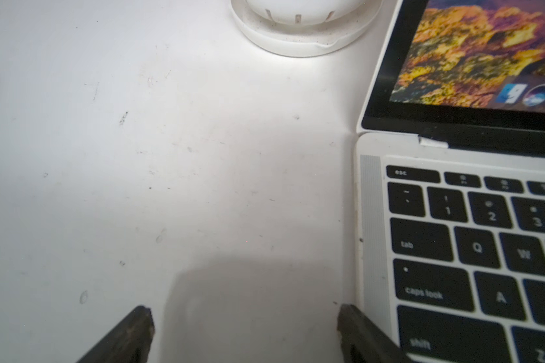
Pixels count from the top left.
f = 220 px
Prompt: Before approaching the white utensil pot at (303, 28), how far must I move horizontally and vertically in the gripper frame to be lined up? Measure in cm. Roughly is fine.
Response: right: 4 centimetres, up: 11 centimetres

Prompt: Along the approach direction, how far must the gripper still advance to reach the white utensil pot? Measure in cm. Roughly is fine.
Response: ~12 centimetres

